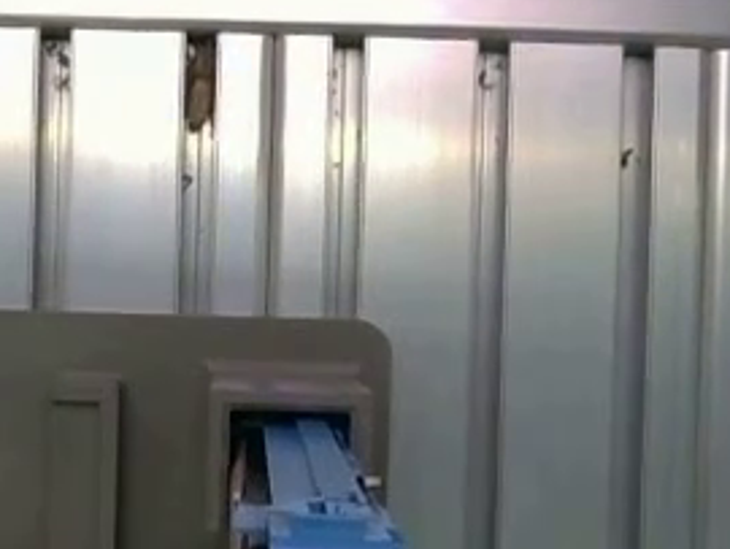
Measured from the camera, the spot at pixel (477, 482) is 30 cm away.
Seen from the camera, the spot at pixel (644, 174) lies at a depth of 31 cm.
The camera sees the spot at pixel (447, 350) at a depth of 30 cm.
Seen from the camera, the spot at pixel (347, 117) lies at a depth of 30 cm.
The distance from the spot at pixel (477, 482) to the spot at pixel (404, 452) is 2 cm.
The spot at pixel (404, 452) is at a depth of 30 cm.
